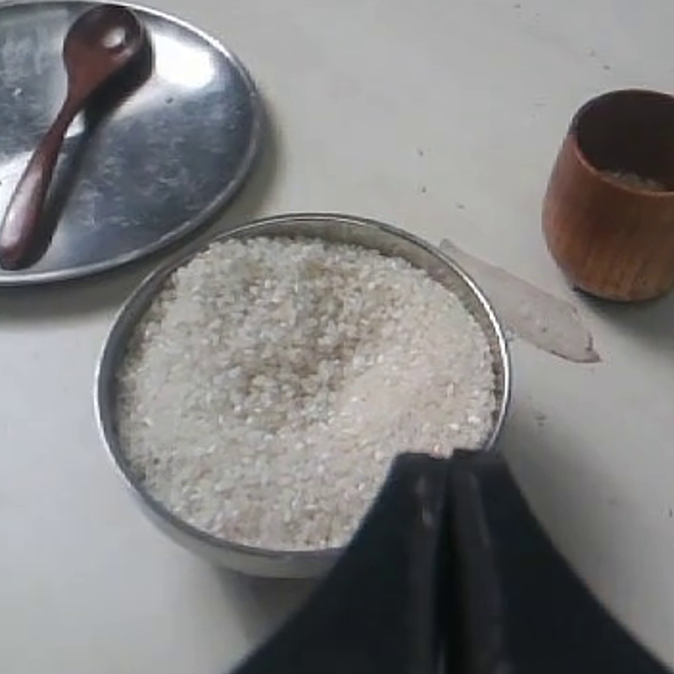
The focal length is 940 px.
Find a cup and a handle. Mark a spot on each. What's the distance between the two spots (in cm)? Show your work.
Cup: pixel (636, 256), depth ≈ 39.4 cm
Handle: pixel (22, 219), depth ≈ 42.4 cm
Gap across the image ≈ 26.9 cm
Depth gap = 42.4 - 39.4 = 3.0 cm
Straight-line distance = √(gap across the image² + depth gap²) = √(26.9² + 3.0²) = 27.1 cm
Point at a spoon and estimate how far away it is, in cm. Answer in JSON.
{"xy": [106, 37], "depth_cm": 50.8}
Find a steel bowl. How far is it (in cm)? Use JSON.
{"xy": [350, 229], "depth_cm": 37.0}
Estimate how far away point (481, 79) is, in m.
0.535
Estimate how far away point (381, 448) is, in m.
0.319
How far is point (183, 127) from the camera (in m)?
0.483
